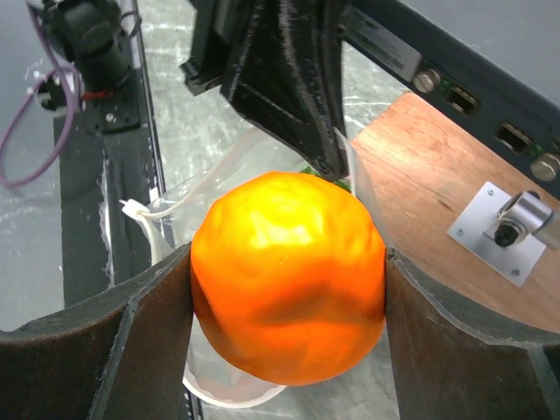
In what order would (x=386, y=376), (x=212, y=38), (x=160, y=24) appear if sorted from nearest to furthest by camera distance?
(x=212, y=38) → (x=386, y=376) → (x=160, y=24)

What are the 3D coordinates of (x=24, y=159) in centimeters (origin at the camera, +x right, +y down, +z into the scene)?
(-33.9, -6.7, 52.4)

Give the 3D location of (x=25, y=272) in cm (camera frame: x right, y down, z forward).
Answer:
(-29.1, 7.2, 45.3)

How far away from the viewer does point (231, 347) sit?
0.409 ft

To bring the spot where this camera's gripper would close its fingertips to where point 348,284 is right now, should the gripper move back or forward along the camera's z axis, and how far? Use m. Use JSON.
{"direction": "back", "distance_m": 0.028}

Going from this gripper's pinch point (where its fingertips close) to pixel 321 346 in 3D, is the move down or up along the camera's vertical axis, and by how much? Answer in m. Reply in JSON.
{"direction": "down", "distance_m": 0.027}

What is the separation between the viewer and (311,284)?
4.60 inches

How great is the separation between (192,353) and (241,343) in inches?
12.28

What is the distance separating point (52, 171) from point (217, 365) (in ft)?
1.095

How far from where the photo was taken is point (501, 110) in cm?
15.9

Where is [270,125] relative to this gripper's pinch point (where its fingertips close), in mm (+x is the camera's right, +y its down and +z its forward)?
(-10, -69, 83)

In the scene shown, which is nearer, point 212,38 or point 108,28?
point 212,38

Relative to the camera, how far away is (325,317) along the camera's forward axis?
122 mm

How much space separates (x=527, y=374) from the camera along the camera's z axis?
0.157ft

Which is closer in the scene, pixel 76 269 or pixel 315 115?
pixel 315 115

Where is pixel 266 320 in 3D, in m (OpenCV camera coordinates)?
(-0.004, 0.034, 0.118)

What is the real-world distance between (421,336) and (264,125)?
16.9 cm

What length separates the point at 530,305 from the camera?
0.401m

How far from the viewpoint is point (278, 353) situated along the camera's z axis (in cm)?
12.1

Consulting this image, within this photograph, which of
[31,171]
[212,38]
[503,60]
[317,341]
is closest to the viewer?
[317,341]

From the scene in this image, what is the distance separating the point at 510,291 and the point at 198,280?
0.407 metres

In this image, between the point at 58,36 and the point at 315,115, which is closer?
the point at 315,115

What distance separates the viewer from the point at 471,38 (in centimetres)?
15.8

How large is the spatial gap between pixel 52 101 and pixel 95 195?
0.174 meters

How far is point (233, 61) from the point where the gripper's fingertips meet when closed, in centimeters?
11.5

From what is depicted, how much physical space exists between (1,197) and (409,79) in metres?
0.521

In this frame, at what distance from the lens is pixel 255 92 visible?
21.6cm
